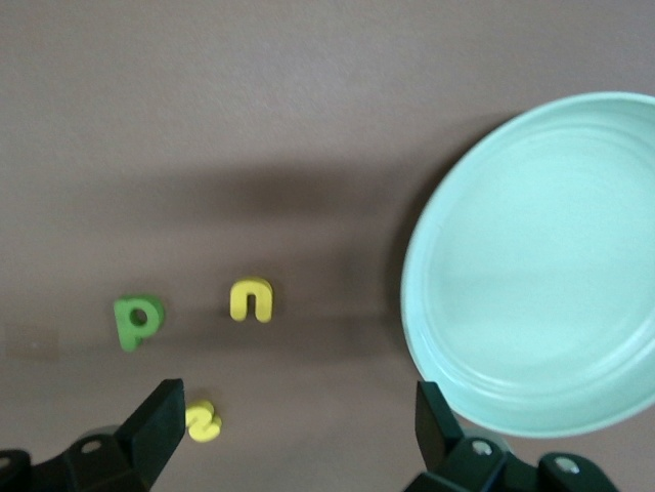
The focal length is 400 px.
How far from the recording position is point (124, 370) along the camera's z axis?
243mm

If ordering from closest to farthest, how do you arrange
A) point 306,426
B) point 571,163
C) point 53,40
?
point 53,40, point 571,163, point 306,426

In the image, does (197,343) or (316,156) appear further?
(197,343)

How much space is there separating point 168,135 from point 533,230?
21.1 cm

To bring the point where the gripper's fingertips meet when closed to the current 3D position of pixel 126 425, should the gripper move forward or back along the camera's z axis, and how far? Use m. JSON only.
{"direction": "back", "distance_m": 0.049}

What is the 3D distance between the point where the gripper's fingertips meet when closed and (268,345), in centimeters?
8.5

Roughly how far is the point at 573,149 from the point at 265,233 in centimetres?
17.7

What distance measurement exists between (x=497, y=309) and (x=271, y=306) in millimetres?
137

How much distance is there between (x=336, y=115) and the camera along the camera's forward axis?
21.1cm

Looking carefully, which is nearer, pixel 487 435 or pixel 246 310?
pixel 246 310

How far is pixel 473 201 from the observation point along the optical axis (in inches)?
8.77

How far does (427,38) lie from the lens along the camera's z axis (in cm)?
20.3

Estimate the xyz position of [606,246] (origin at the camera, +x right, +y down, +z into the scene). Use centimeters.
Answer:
(16.5, -0.1, 23.5)

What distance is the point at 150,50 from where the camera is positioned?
0.646 ft

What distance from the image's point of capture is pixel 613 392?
9.65 inches

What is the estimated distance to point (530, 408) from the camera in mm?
249

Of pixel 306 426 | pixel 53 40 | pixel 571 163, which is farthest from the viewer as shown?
pixel 306 426

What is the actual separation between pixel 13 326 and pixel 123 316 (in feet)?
0.224

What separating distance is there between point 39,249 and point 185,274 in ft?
0.266

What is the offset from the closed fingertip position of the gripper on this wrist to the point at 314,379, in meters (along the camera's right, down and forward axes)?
(0.001, 0.025, 0.089)

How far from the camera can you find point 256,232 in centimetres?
22.5

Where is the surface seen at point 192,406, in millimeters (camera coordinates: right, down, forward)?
(-86, 100, 247)

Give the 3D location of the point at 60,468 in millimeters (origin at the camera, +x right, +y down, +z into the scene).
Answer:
(-68, 56, 100)

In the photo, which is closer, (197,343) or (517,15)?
(517,15)

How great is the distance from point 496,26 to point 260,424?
0.272 meters

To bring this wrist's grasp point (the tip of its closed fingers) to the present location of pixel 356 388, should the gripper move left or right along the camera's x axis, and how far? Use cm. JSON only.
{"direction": "right", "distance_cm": 2.8}

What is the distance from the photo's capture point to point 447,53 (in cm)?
20.6
